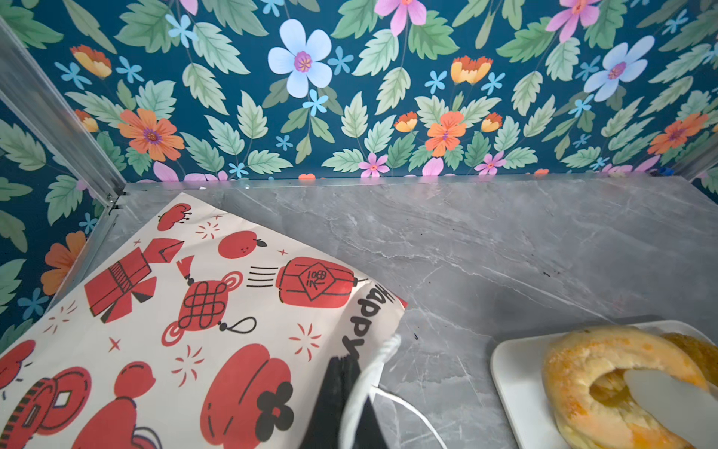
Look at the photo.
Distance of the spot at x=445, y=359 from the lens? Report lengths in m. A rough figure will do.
Approximately 0.30 m

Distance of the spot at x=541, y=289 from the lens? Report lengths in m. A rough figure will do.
Approximately 0.36 m

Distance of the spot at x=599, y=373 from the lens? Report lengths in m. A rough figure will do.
Approximately 0.20 m

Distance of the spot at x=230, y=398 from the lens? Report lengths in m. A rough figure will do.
Approximately 0.14 m

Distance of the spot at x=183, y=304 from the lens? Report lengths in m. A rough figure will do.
Approximately 0.19 m

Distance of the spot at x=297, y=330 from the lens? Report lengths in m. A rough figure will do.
Approximately 0.16 m

